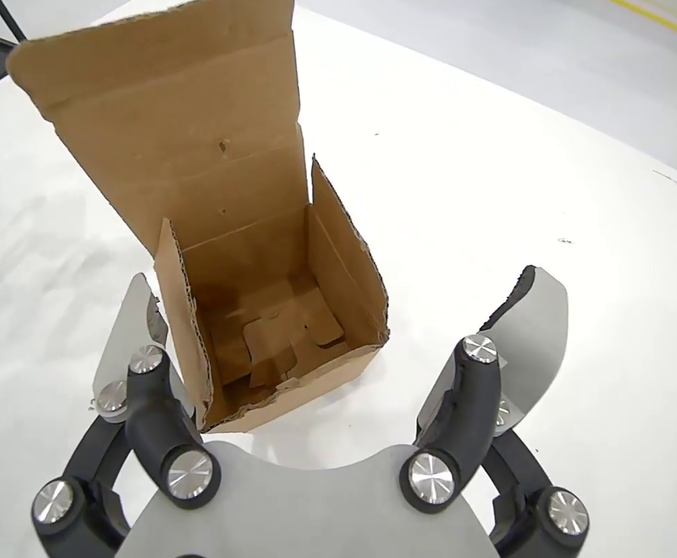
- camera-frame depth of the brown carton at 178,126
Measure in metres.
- About 0.120 metres.
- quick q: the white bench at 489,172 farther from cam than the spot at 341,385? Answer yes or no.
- Yes.
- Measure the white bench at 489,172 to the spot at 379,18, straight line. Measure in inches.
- About 67.1 inches.
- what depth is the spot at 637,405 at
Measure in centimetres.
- About 21.4 centimetres.
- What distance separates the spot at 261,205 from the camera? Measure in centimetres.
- About 17.1 centimetres.
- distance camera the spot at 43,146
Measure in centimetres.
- About 26.7 centimetres.
